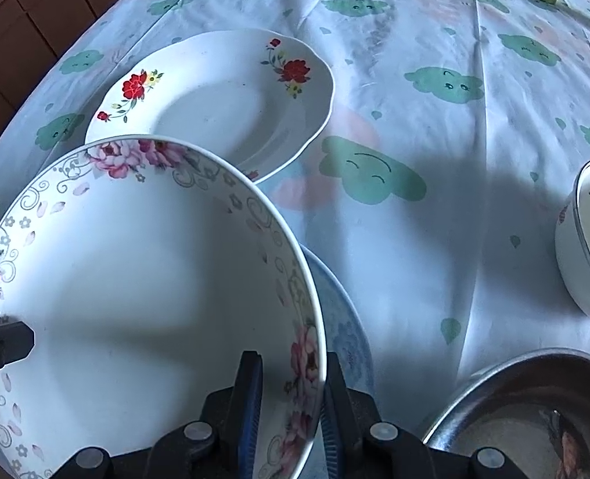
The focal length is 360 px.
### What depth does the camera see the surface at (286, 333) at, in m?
0.120

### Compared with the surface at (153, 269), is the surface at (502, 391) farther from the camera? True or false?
false

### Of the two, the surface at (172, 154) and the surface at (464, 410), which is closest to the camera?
surface at (464, 410)

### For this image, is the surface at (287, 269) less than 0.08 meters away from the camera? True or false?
false

